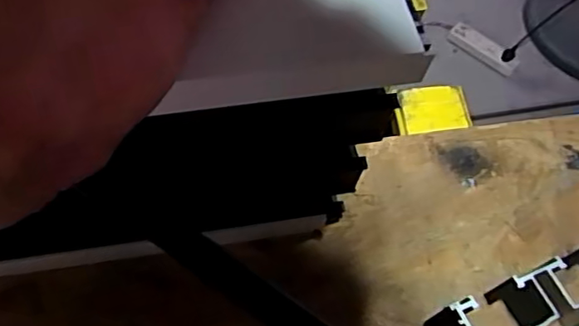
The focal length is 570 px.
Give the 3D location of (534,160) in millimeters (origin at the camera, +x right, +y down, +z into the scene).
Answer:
(132, 0, 332)

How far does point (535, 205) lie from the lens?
0.319m

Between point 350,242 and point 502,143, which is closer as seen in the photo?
point 350,242

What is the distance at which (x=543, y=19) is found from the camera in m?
1.689

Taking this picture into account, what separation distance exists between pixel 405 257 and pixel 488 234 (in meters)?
0.046

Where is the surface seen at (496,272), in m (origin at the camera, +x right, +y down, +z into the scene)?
(0.103, 0.056, 0.299)

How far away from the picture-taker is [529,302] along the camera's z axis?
268 mm

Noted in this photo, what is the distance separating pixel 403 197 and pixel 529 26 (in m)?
1.550

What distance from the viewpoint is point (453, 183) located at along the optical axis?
0.319 meters

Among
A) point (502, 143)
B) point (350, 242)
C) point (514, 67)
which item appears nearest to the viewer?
point (350, 242)

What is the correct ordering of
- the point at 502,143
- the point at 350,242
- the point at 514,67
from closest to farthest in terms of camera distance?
the point at 350,242 → the point at 502,143 → the point at 514,67

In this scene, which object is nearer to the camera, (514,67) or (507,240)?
(507,240)

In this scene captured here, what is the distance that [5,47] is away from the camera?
4.62 inches

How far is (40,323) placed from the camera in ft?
0.847

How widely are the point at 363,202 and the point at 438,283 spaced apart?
0.055m

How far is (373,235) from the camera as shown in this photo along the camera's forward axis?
0.299 m

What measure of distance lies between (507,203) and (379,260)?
0.079 meters

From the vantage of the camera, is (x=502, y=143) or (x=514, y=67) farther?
(x=514, y=67)

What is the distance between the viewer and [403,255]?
0.972ft

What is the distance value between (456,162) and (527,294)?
0.279 feet

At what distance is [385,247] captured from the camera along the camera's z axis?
0.971 feet

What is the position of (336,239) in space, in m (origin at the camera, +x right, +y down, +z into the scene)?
(0.023, 0.039, 0.296)
